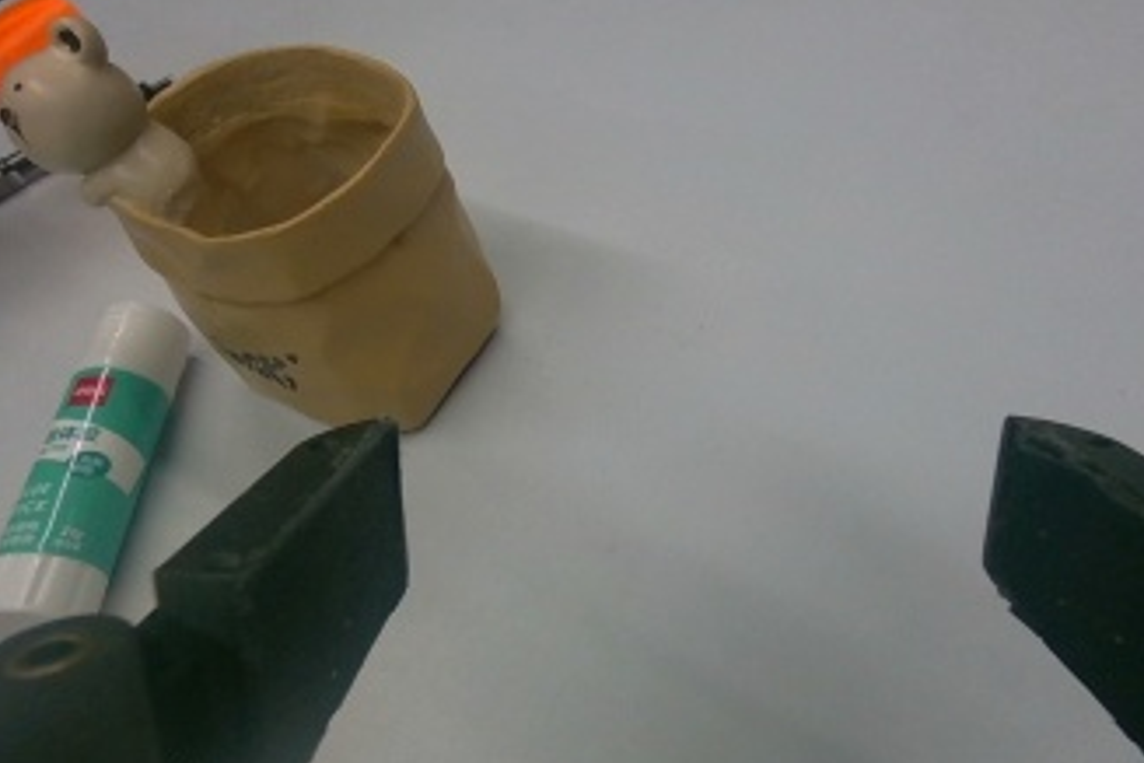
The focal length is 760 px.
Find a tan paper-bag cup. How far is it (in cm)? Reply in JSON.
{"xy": [320, 264], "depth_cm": 16.0}
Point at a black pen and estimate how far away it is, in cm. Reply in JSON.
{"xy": [12, 176], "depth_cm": 31.1}
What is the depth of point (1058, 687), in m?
0.15
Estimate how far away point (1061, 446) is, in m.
0.08
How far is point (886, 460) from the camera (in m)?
0.19
